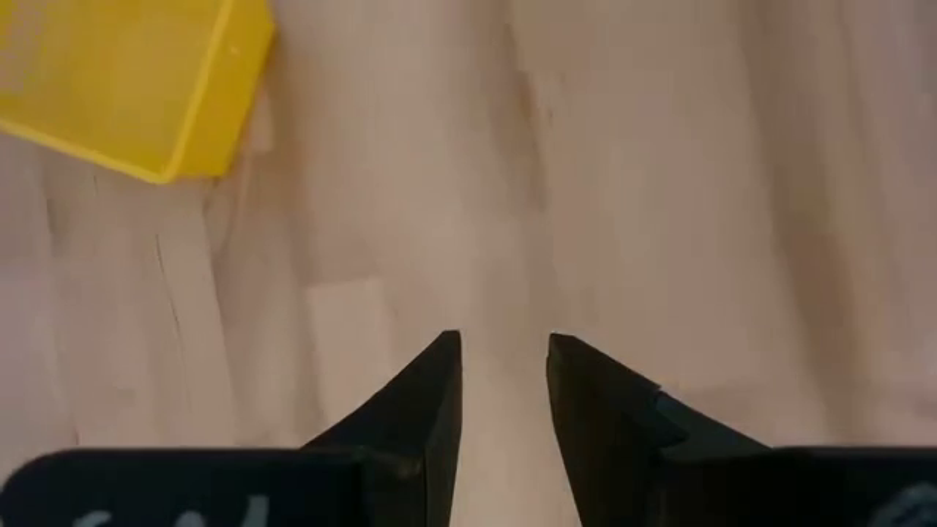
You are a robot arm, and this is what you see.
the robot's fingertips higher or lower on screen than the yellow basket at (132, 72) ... lower
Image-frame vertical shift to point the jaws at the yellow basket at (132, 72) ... up
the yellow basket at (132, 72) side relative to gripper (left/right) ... left
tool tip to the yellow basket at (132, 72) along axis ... 18.8cm
